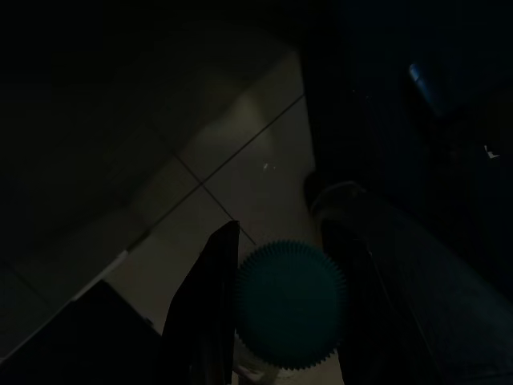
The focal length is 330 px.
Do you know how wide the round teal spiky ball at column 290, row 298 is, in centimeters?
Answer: about 2.6 centimeters
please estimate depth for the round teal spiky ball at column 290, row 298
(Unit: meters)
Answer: about 0.077 meters
